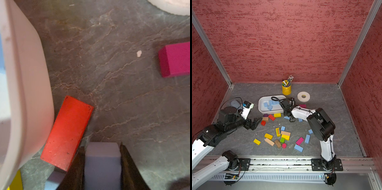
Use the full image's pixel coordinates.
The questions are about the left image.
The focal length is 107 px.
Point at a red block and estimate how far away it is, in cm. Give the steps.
Pixel: (67, 133)
Edge pixels: (52, 127), (81, 139)
Apparent size = √((81 − 52)² + (139 − 127)²) = 31 px
Actual size ≈ 2.9 cm
Depth = focal length × actual size / apparent size = 107 × 2.9 / 31 = 10.0 cm
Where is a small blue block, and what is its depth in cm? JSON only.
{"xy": [102, 164], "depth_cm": 7.7}
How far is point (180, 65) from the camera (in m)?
0.103
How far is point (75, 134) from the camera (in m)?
0.100
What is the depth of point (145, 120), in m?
0.114
